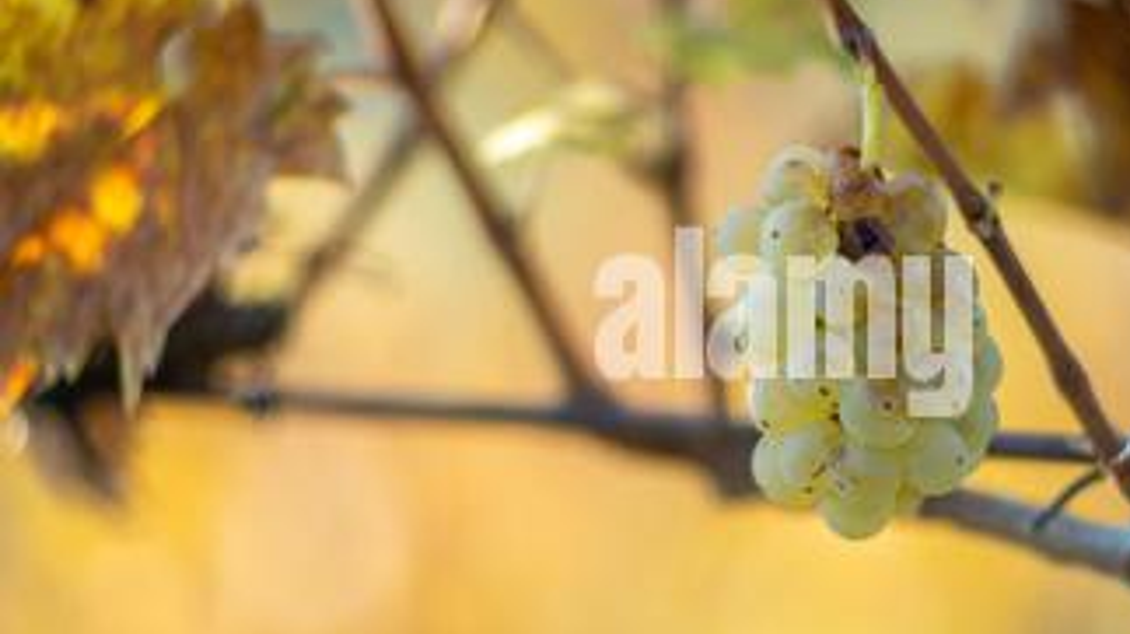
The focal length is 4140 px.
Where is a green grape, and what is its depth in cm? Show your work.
Pixel: (869, 331)
Opposite edges: (820, 152), (890, 520)
Span in pixels = √((890 − 820)² + (520 − 152)²) = 375 px
True span ≈ 6.8 cm
Distance from the camera = focal length × true span / span in pixels = 4140 × 6.8 / 375 = 75.1 cm
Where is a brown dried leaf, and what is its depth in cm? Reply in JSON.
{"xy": [1114, 43], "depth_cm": 108.9}
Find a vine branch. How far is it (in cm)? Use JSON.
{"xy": [963, 509], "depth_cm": 93.0}
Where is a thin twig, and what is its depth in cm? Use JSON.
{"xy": [1005, 257], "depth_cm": 75.1}
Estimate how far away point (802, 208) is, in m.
0.751
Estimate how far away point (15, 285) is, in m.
0.901
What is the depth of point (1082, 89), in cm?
110.3
